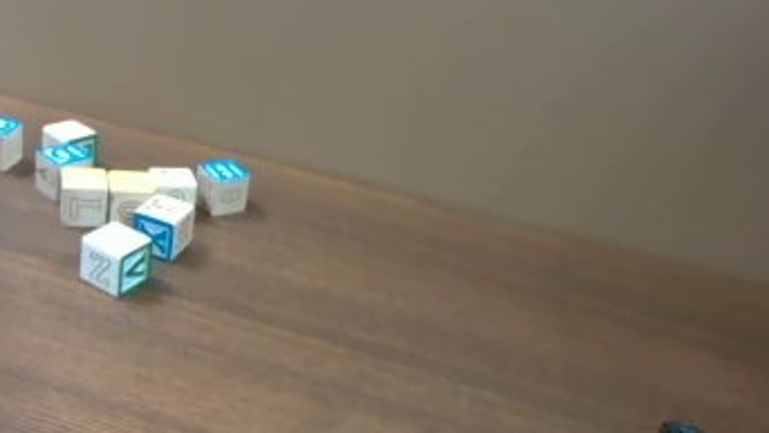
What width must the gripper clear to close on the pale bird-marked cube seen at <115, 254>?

4.1 cm

